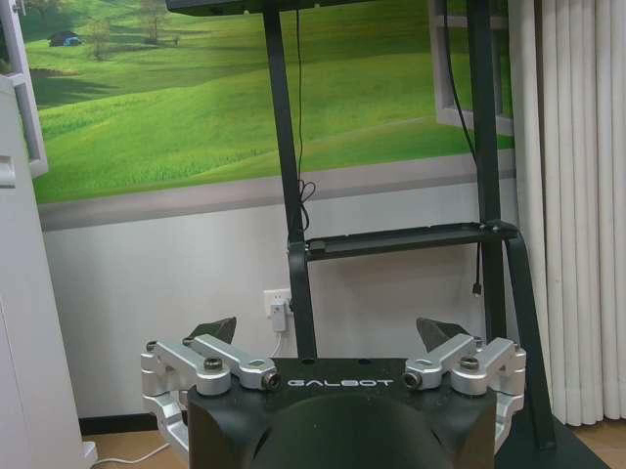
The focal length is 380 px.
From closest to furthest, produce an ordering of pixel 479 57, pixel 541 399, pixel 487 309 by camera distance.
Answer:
pixel 541 399, pixel 479 57, pixel 487 309

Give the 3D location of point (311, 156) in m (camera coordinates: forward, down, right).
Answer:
(1.123, -0.236, 0.009)

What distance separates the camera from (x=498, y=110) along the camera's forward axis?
3.551 feet

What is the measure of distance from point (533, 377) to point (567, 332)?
221 millimetres

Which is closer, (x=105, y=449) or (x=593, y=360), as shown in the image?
(x=593, y=360)

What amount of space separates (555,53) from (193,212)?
3.435ft

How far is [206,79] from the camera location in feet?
3.627

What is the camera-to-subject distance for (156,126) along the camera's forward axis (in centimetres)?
112.9

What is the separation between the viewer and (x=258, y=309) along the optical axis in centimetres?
119.0

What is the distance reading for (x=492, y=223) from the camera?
3.201 ft

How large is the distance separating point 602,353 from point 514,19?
35.74 inches

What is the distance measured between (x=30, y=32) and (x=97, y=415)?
120.4 centimetres

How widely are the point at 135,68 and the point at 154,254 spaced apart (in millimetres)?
551

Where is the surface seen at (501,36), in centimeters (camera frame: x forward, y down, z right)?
(104.3, -55.2, 52.9)

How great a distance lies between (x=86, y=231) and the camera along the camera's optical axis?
1.179m

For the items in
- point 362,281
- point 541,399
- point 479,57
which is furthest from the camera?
point 362,281

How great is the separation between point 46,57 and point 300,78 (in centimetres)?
75.0

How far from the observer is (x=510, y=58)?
1007mm

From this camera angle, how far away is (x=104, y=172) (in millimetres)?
1153

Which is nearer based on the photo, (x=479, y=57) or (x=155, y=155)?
(x=479, y=57)

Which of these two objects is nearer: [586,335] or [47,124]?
[586,335]

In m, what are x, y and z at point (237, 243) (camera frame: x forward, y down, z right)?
(1.166, 0.020, -0.216)

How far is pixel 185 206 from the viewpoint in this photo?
3.797 ft
